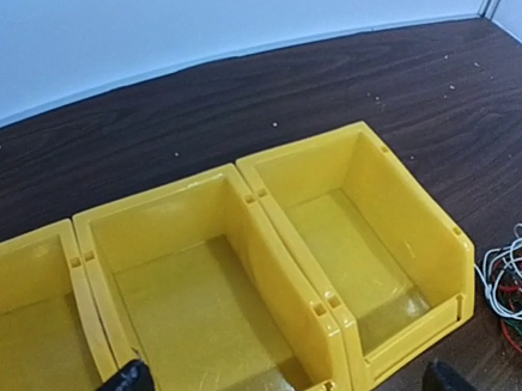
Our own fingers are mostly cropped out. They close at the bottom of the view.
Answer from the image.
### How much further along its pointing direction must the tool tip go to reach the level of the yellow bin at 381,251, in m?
0.224 m

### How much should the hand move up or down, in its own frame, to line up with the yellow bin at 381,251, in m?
down 0.114 m

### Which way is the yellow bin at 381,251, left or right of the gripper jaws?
right

